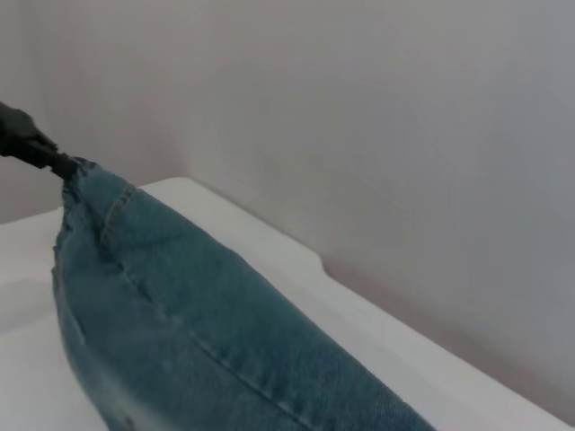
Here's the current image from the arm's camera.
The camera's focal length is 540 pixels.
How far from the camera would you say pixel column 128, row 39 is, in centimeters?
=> 97.6
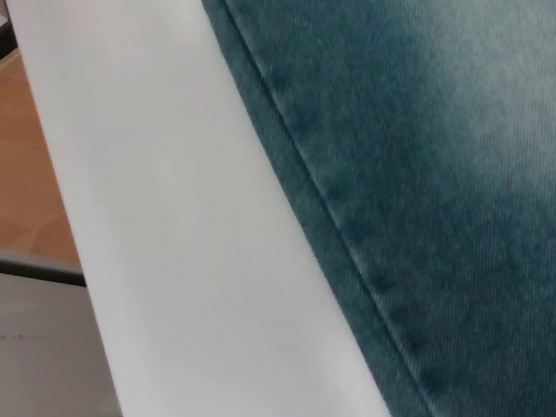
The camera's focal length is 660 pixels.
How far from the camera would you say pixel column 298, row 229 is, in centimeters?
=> 23.3
